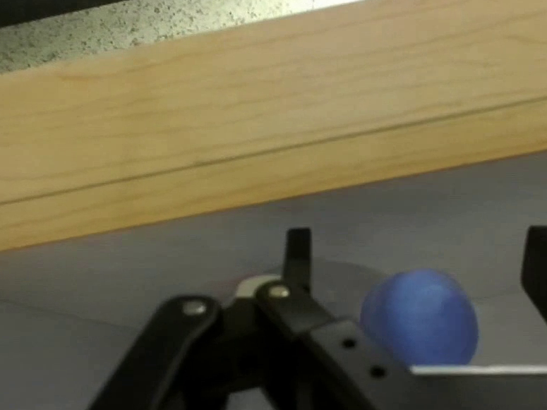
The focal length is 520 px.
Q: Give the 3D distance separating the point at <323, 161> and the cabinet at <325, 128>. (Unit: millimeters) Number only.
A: 11
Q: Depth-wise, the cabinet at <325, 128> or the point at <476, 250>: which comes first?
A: cabinet at <325, 128>
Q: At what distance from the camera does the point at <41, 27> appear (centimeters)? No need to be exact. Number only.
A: 60
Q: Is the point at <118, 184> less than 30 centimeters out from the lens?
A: Yes.
